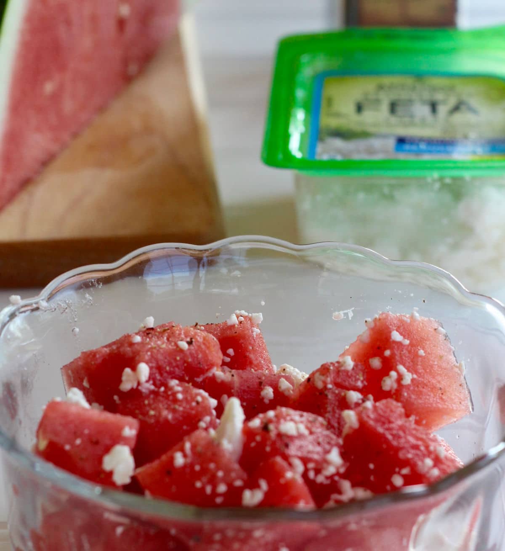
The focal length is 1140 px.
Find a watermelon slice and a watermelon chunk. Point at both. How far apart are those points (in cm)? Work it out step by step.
Watermelon slice: pixel (408, 368), depth ≈ 34.4 cm
Watermelon chunk: pixel (147, 352), depth ≈ 33.5 cm
Difference across the image ≈ 7.8 cm
Depth difference = 34.4 − 33.5 = 0.9 cm
Total distance = √(difference across the image² + depth difference²) = √(7.8² + 0.9²) = 7.9 cm
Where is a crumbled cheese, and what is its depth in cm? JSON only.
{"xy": [231, 428], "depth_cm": 30.1}
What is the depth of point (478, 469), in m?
0.288
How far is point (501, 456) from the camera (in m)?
0.293
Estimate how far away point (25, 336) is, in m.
0.357
